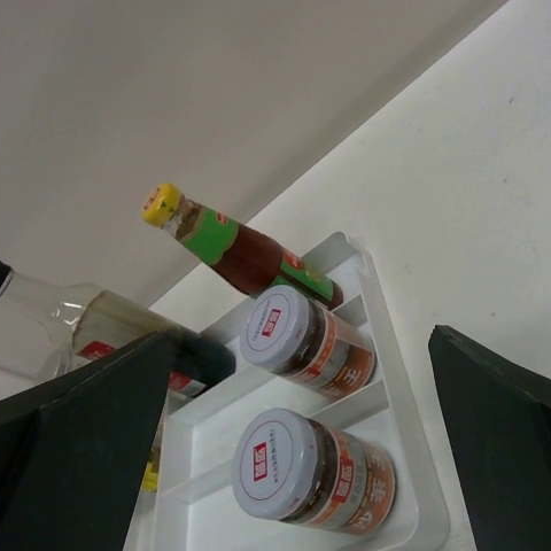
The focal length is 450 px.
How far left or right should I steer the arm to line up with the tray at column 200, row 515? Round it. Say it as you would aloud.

Left by ten centimetres.

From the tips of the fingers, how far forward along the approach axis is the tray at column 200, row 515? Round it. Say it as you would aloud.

Two centimetres.

